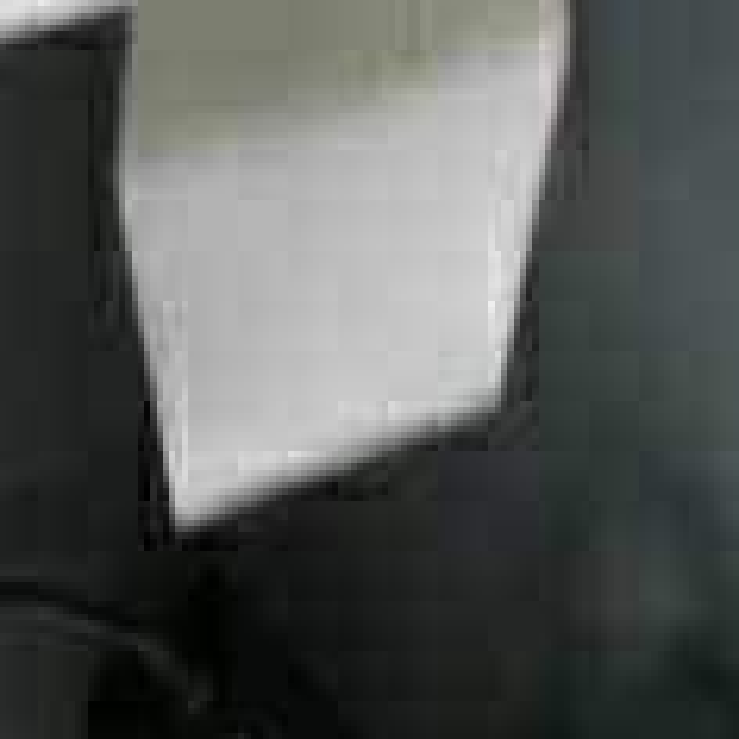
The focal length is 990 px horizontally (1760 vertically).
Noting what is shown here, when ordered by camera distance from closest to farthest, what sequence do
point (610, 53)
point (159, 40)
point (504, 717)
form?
point (159, 40) < point (610, 53) < point (504, 717)

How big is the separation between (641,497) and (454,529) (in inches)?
2.52

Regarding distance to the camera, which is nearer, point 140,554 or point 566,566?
point 140,554

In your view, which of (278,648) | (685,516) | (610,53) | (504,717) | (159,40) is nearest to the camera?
(159,40)

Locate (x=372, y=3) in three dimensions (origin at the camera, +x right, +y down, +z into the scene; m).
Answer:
(0.000, -0.017, 0.082)

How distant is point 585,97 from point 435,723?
162 mm

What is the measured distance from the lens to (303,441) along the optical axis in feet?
0.313

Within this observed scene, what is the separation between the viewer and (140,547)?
0.877 feet

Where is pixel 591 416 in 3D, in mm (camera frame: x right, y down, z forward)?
(65, 8, 292)

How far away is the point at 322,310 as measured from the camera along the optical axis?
88 mm

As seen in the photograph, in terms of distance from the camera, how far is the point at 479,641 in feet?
1.096

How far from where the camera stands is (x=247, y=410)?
91 millimetres

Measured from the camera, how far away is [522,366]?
27.3cm

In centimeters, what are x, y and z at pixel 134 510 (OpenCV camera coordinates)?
(-6.2, 2.1, 26.0)

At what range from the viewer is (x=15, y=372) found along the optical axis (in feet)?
0.749

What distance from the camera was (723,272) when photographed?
0.908 feet

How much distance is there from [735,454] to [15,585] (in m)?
0.219

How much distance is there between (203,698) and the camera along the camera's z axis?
267mm

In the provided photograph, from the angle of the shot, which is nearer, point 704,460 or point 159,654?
point 159,654

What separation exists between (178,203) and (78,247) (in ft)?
0.481

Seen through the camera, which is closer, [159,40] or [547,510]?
[159,40]

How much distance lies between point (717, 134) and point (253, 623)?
0.485 ft
